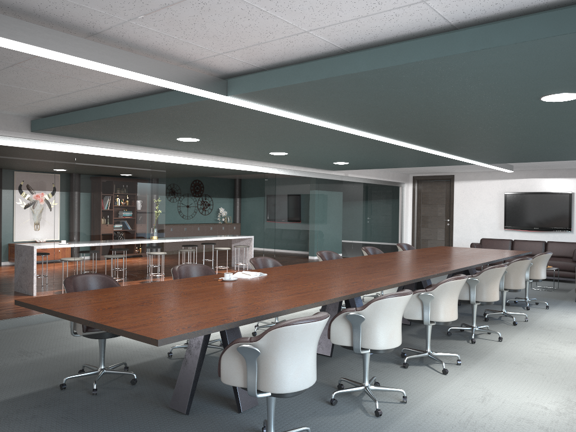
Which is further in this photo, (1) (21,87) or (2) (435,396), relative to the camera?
(1) (21,87)

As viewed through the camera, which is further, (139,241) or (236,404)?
(139,241)

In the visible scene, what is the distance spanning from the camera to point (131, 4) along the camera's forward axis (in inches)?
89.4

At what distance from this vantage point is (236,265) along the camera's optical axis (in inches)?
427

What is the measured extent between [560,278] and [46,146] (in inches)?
344

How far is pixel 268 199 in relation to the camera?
27.4 ft

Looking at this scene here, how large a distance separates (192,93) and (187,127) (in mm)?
1546

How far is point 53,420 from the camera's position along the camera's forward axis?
2.95 m

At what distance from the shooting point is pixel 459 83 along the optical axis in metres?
2.96

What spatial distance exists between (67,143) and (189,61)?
3081 millimetres

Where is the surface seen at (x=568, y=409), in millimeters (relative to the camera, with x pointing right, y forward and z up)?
(1826, 3241, -1255)

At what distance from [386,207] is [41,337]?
8.44 metres

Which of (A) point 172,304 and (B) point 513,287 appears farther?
(B) point 513,287

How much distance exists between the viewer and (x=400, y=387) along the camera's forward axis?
360 centimetres

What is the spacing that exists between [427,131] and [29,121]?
4.04 metres

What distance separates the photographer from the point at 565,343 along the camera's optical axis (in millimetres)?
4886

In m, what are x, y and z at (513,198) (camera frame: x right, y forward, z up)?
(4.89, 10.79, 0.38)

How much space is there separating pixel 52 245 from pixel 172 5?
4.05 metres

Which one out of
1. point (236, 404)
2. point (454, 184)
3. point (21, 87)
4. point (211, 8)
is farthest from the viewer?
point (454, 184)

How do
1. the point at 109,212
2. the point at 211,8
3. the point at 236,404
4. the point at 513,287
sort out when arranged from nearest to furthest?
the point at 211,8 < the point at 236,404 < the point at 513,287 < the point at 109,212

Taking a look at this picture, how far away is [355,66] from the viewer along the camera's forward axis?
2.77m

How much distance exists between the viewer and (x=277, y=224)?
854 centimetres

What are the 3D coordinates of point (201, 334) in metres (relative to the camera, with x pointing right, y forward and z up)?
(-0.40, 2.31, -0.55)
